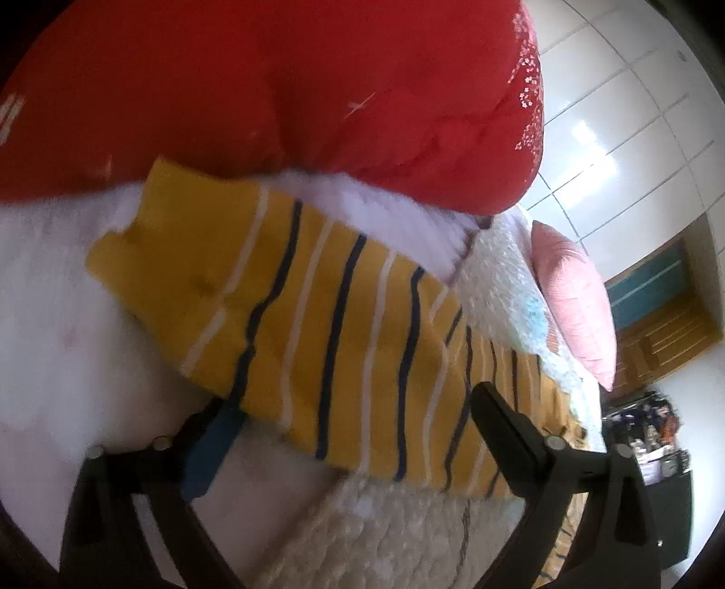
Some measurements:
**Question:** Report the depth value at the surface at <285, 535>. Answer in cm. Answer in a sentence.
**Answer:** In camera coordinates, the surface at <285, 535> has a depth of 7.6 centimetres.

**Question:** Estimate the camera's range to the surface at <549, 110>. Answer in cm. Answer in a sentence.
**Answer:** In camera coordinates, the surface at <549, 110> has a depth of 122.4 centimetres.

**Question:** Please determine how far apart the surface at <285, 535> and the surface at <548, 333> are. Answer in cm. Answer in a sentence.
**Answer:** Measured in 3D, the distance from the surface at <285, 535> to the surface at <548, 333> is 50.0 centimetres.

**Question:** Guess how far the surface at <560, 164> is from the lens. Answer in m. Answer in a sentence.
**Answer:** The distance from the camera to the surface at <560, 164> is 1.395 metres.

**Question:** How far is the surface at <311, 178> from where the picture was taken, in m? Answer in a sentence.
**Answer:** Looking through the camera, the surface at <311, 178> is about 0.191 metres away.

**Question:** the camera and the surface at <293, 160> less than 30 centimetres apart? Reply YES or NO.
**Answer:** YES

